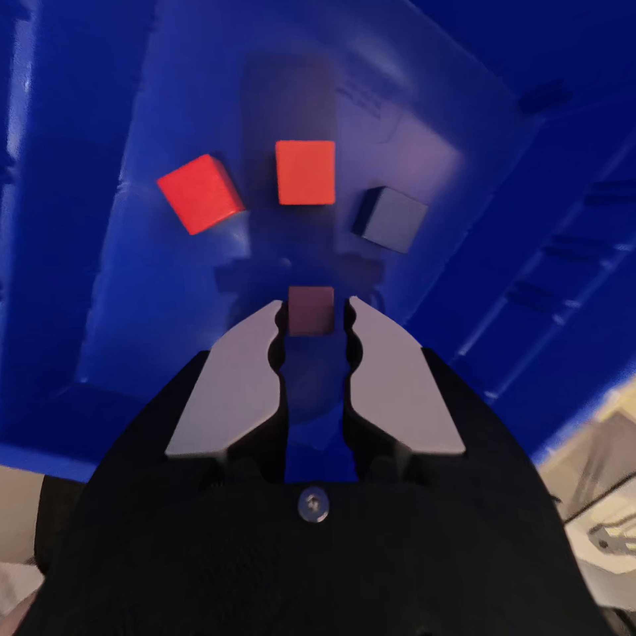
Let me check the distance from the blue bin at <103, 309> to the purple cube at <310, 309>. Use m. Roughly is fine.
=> 0.13 m.
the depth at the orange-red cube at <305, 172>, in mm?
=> 118 mm.
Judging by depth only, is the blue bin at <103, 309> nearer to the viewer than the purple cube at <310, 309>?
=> No.
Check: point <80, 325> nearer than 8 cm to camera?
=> No.
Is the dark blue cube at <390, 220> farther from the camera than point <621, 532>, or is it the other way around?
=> Point <621, 532>.
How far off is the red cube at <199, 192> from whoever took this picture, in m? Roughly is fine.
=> 0.12 m.
